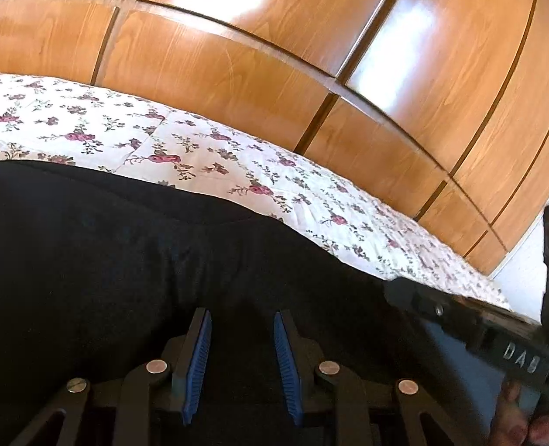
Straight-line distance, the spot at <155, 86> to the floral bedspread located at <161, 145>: 0.20 meters.
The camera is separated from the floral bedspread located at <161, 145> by 0.24 meters.
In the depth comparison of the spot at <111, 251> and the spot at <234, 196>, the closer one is the spot at <111, 251>.
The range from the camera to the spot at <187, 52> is 0.34 meters.
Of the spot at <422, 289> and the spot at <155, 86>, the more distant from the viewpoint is the spot at <155, 86>.
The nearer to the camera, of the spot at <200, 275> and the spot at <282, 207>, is the spot at <200, 275>.
